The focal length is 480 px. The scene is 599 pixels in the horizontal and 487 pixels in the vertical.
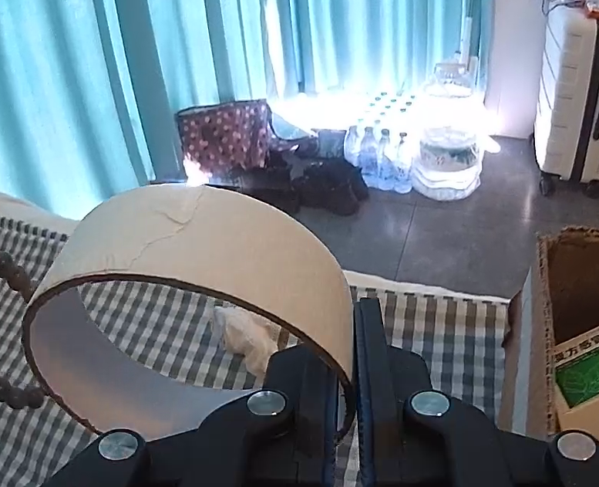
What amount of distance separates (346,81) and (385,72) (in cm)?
19.5

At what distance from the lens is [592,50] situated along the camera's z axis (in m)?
1.170

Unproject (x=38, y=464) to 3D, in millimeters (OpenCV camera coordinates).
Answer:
(-243, 209, 360)

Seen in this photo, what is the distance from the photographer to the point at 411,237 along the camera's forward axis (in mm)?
1465

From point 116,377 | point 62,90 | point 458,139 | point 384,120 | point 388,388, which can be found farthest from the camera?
point 384,120

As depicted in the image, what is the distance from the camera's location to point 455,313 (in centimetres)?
42.5

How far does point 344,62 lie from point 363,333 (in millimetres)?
2086

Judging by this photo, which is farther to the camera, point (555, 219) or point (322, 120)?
point (322, 120)

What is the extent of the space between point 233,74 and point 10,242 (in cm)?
142.6

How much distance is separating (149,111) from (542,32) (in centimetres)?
147.2

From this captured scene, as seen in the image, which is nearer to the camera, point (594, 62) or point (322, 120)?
point (594, 62)

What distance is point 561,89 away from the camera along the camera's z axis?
1296 mm

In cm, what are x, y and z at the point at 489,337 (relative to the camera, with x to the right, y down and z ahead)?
(17.0, 8.9, 40.6)

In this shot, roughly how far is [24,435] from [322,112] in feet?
6.089

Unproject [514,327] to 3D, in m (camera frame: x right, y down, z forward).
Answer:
(0.156, 0.065, 0.324)

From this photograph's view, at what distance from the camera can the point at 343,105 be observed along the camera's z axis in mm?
2028

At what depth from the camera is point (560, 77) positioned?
127.2 cm

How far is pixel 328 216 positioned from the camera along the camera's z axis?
62.22 inches

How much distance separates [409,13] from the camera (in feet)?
5.790

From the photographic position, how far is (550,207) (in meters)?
1.483

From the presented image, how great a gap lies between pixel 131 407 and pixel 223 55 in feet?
5.849

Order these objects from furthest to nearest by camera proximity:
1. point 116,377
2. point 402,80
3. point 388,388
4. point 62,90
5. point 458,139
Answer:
point 402,80
point 458,139
point 62,90
point 116,377
point 388,388

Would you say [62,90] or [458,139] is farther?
[458,139]
